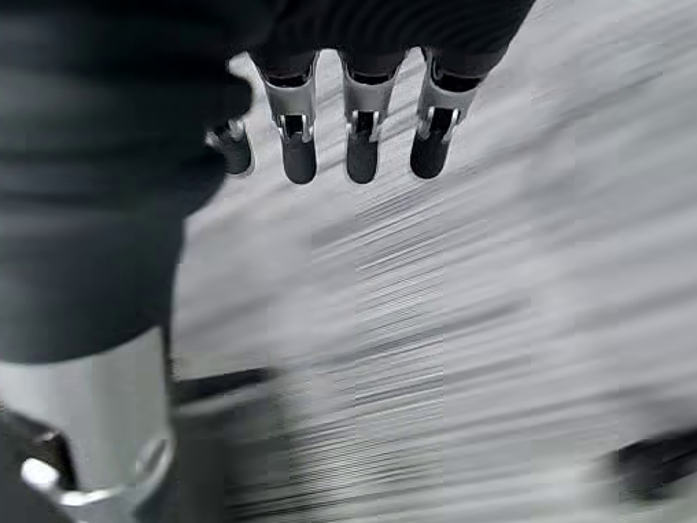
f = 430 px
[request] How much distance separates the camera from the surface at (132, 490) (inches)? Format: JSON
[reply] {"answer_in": 3.1}
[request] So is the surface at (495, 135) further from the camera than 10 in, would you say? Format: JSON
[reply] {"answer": true}
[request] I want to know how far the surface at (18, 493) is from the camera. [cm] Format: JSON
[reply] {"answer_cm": 37.2}
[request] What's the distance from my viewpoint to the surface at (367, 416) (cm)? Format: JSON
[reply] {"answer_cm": 68.3}
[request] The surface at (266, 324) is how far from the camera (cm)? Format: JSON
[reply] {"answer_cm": 79.2}
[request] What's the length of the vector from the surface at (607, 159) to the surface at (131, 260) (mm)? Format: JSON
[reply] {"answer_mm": 646}
